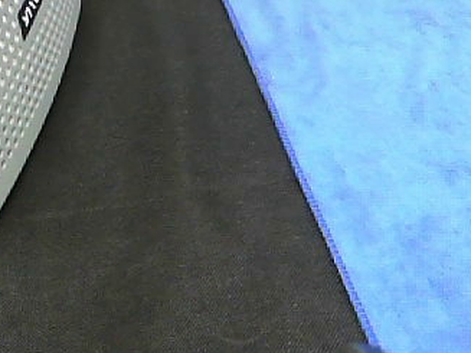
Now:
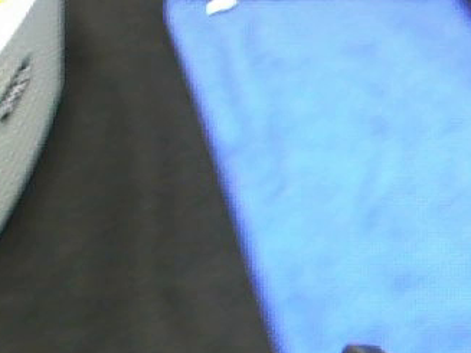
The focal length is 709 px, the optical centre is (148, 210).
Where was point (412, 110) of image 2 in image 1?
out of view
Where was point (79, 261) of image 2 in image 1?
[116, 174]
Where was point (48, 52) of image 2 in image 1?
out of view
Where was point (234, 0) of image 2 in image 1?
out of view
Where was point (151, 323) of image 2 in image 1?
[194, 229]
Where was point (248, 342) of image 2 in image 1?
[294, 242]
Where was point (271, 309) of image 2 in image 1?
[316, 208]
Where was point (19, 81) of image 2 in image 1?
out of view
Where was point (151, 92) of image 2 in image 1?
[177, 1]
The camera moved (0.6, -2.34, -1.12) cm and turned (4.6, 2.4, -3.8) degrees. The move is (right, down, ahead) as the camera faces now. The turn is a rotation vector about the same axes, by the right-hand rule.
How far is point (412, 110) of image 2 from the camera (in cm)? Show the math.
In image 1: out of view, so can't triangulate
Estimated depth ≈ 63.4 cm
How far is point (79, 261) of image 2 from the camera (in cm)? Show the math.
In image 1: (116, 174)
Lens distortion: small
Corrected for the turn = (116, 174) rotated by (-4.6, -2.4, 3.8) degrees = (87, 228)
Disparity in y = 228 - 261 = -33 px
Pixels from centre = 228 - 210 = 18 px
Depth = (focal length · move down - pixels from centre · move ahead) / disparity = (709 · (-2.34) - 18 · (-1.12)) / (-33) = (-1659.06 - (-20.16)) / (-33) = -1638.9 / (-33) = 49.7 cm
